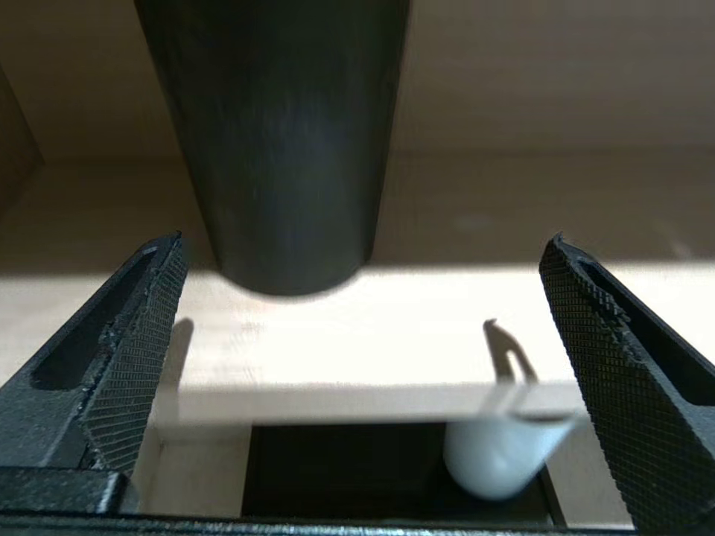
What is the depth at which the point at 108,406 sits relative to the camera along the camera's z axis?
80 millimetres

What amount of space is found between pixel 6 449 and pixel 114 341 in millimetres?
25

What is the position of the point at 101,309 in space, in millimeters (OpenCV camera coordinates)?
(-51, 8, 92)

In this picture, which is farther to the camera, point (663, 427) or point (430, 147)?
point (430, 147)

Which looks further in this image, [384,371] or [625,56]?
[625,56]

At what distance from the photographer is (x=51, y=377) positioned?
0.258 feet

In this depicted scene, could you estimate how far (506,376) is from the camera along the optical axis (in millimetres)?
153

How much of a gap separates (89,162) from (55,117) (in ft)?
0.081

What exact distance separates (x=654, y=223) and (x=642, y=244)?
1.7 cm

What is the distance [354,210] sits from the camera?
15.5cm

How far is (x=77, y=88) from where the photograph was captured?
20.5cm

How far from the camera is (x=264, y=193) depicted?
136 millimetres

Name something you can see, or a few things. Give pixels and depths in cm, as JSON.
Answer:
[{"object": "dark cylinder", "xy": [286, 148], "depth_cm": 12.6}, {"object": "ledge", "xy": [369, 351], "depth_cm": 15.8}]

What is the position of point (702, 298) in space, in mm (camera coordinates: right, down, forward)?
(126, 11, 185)

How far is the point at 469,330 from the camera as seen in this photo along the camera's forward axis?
167 mm

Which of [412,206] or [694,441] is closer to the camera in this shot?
[694,441]

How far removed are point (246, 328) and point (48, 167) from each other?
14.6 cm

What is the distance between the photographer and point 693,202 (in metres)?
0.229
